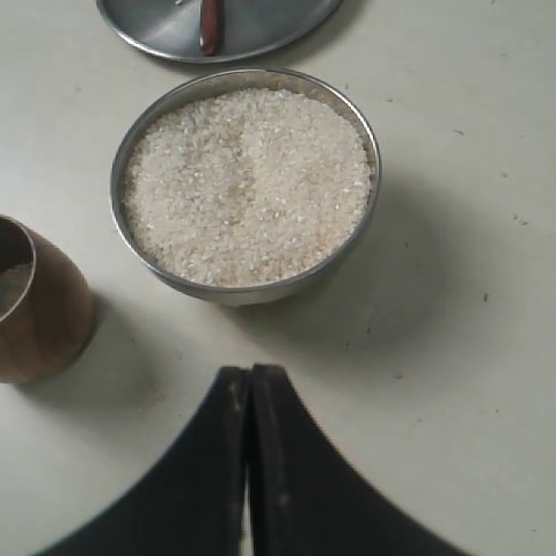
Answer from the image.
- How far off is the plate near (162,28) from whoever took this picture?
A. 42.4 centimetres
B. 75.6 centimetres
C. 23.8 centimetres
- A. 42.4 centimetres
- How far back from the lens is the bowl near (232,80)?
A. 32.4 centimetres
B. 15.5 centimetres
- A. 32.4 centimetres
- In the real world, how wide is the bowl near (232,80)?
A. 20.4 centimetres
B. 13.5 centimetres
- B. 13.5 centimetres
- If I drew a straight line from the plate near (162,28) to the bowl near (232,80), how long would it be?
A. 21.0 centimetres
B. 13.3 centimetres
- B. 13.3 centimetres
